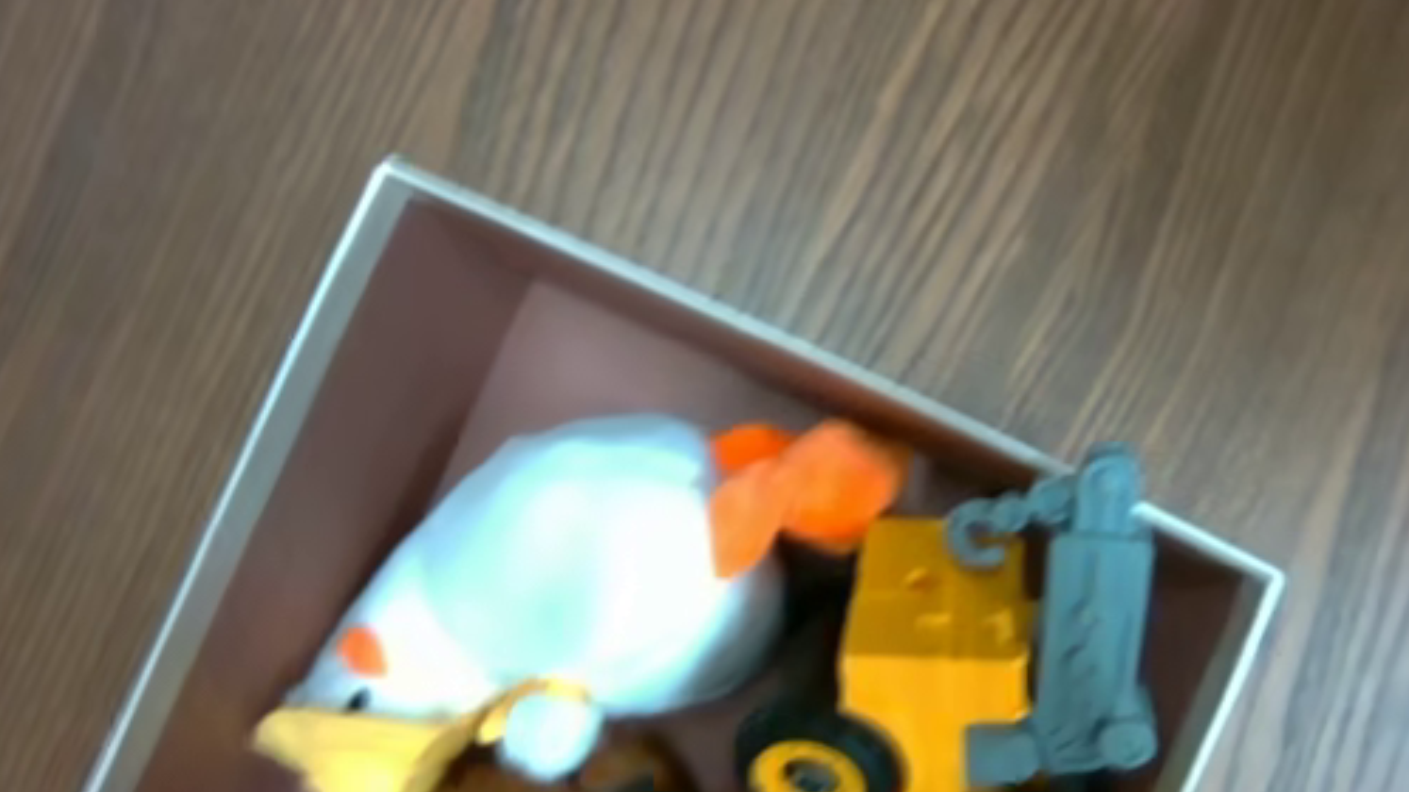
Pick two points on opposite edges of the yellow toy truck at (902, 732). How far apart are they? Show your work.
Real size ≈ 7.8 cm
Opposite edges: (747, 786), (1138, 652)
Size in the image = sqrt((1138 - 747)^2 + (786 - 652)^2) = 413 px
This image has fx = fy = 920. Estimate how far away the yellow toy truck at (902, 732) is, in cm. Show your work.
Distance = focal length * real size / size in the image = 920 * 7.8 / 413 = 17.4 cm
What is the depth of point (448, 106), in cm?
26.4
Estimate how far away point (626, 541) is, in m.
0.197
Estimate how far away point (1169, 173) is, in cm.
26.5
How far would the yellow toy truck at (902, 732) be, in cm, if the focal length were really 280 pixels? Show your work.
Distance = focal length * real size / size in the image = 280 * 7.8 / 413 = 5.3 cm
